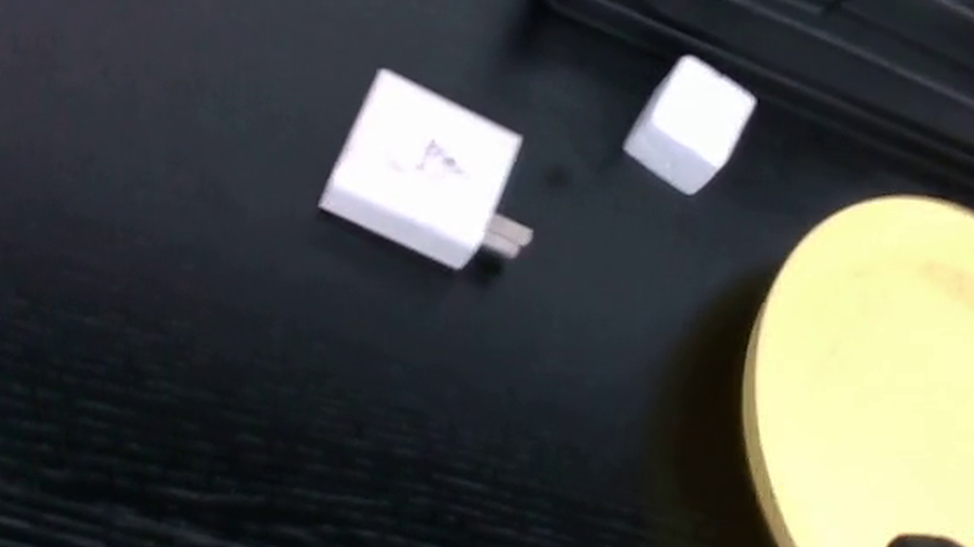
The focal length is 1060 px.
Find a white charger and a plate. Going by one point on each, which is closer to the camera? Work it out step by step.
White charger: pixel (421, 173), depth ≈ 36.2 cm
Plate: pixel (920, 349), depth ≈ 44.5 cm
Depths: 36.2 < 44.5
Closer to the camera: white charger
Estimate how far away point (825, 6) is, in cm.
46.3
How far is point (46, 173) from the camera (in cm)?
34.4
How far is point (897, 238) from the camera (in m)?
0.446
